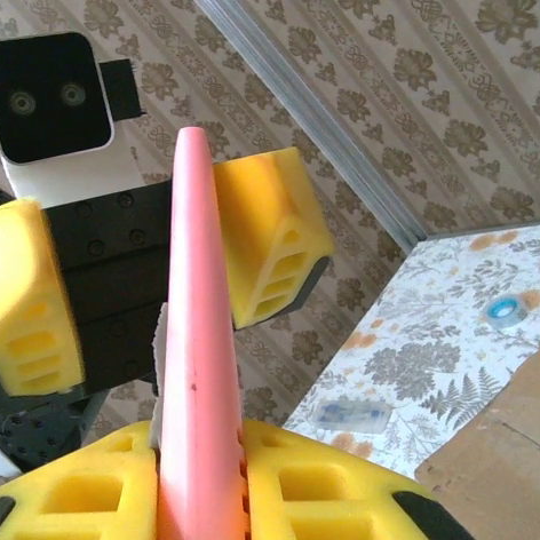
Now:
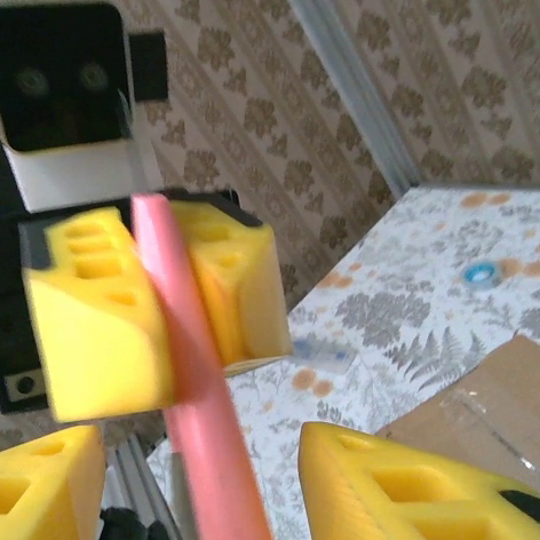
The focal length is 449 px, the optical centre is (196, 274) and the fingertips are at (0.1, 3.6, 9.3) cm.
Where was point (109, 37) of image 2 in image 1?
[81, 59]
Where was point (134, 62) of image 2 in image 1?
[106, 86]
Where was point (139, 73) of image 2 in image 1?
[112, 95]
